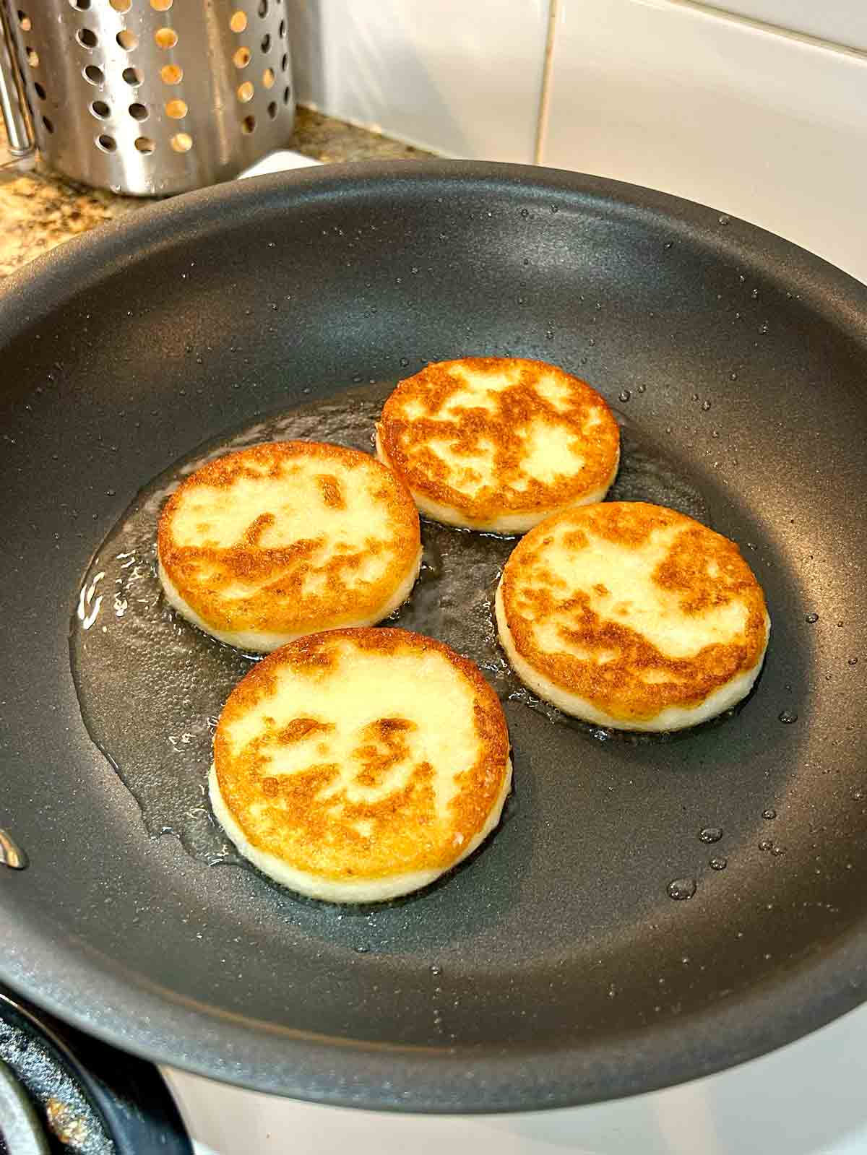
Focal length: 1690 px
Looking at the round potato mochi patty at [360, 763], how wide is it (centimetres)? 7.2 cm
